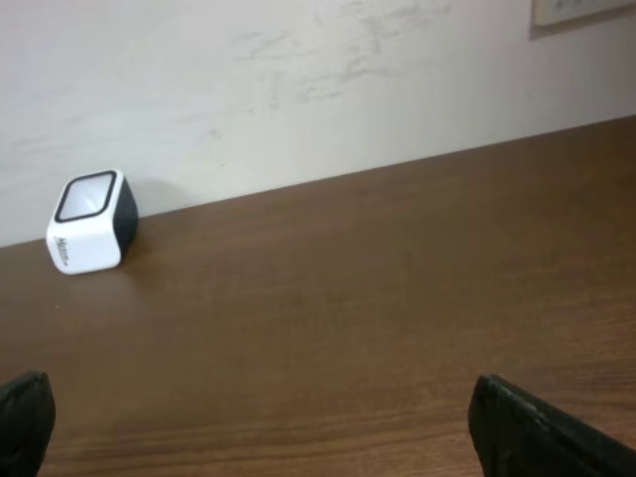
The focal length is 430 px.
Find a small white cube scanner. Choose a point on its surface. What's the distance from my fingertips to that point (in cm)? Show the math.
Where the fingertips would meet: pixel (258, 394), depth ≈ 9.5 cm
Small white cube scanner: pixel (92, 231), depth ≈ 51.1 cm
Forward = object depth - fingertip depth = 51.1 - 9.5 = 41.6 cm
Right of the fingertips ≈ -20.0 cm
Down from the fingertips ≈ -4.2 cm
Total distance = √(forward² + right² + down²) = √(41.6² + (-20.0)² + (-4.2)²) = 46.3 cm
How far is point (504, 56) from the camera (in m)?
0.535
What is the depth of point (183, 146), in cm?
59.9
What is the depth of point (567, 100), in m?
0.559
